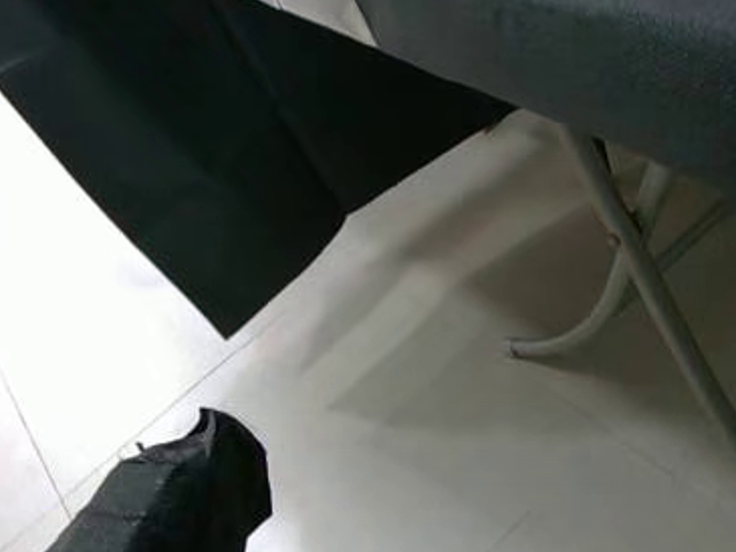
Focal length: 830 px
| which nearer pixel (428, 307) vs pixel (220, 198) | pixel (220, 198) |
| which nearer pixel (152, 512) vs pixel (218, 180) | pixel (152, 512) |
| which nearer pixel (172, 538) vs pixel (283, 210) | pixel (172, 538) |
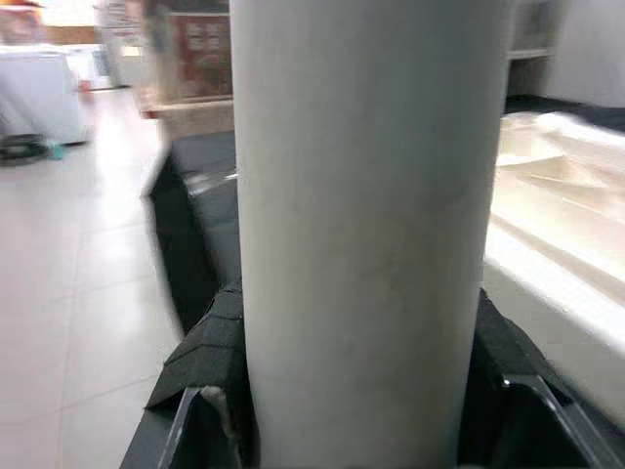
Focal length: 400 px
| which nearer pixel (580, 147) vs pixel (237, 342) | pixel (237, 342) |
